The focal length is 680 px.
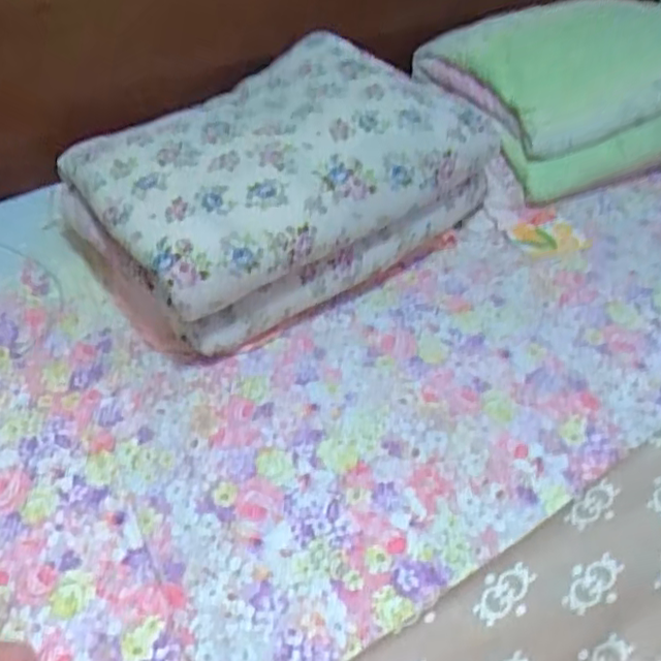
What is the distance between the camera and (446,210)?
1.187 metres

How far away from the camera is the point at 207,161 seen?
3.320ft

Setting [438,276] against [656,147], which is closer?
[438,276]

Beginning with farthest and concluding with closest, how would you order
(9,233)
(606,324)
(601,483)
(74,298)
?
(9,233) > (74,298) > (606,324) > (601,483)

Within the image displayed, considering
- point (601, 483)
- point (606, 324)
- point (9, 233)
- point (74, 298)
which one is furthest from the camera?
point (9, 233)

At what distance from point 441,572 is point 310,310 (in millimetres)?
477

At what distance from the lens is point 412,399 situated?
3.117 feet

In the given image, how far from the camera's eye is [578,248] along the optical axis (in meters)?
1.175

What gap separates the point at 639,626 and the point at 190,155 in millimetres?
844

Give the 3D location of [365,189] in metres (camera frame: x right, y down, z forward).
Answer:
(0.051, -0.206, 0.994)

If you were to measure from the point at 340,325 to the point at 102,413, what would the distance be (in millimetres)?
380

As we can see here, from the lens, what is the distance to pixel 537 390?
3.089ft

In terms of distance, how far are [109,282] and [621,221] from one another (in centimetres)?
91.4

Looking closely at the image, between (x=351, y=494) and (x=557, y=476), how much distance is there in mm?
253

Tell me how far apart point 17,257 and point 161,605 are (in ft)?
2.420

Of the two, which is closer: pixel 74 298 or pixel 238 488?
pixel 238 488

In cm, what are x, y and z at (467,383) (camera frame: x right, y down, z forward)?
(19.5, 7.6, 97.1)

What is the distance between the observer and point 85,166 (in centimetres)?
109.8

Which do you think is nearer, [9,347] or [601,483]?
[601,483]

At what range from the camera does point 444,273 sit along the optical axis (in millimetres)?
1166

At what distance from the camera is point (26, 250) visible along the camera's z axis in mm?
1241

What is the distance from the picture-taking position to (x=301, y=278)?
3.396 feet

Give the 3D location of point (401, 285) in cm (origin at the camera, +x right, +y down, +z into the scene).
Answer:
(11.8, -7.5, 113.0)
